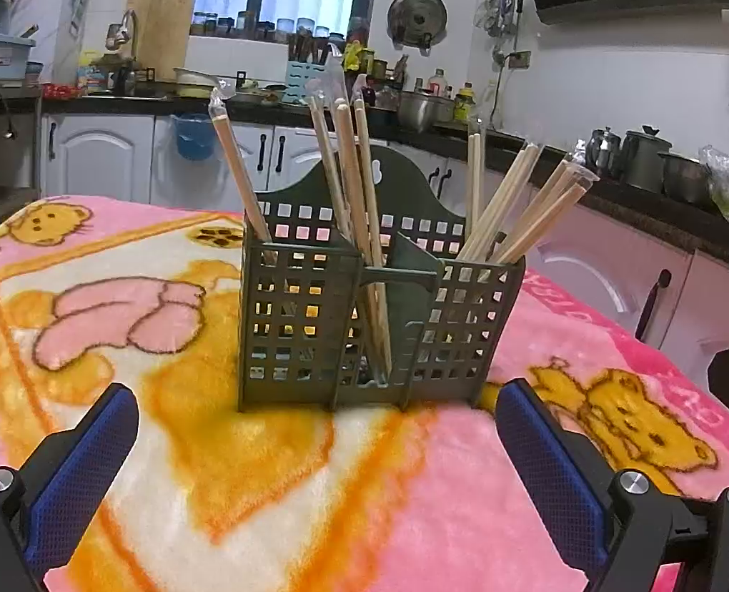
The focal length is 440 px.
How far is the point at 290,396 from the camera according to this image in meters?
0.268

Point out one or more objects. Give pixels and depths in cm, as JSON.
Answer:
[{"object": "worktop", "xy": [382, 566], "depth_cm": 17.4}, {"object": "green holder", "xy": [367, 308], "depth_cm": 26.0}, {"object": "chopsticks", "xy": [353, 173], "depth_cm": 21.5}]

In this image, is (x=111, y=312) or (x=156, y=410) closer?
(x=156, y=410)

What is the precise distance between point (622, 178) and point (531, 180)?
0.422 m

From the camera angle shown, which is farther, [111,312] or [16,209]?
[16,209]

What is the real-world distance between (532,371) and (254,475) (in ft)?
0.856

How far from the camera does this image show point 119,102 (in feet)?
3.918

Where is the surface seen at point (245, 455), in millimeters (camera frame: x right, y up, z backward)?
(-63, -87, -223)

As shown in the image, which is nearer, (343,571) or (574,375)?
(343,571)

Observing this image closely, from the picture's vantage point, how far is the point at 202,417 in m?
0.243

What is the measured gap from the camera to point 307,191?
290mm

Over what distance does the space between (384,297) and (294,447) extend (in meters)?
0.102

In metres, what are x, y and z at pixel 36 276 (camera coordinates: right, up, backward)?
(-0.321, 0.015, -0.346)

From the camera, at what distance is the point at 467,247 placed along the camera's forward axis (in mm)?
316

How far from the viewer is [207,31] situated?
1.655 m

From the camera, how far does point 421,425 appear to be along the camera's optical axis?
0.917 feet

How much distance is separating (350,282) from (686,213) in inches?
18.92

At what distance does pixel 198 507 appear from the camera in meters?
0.183
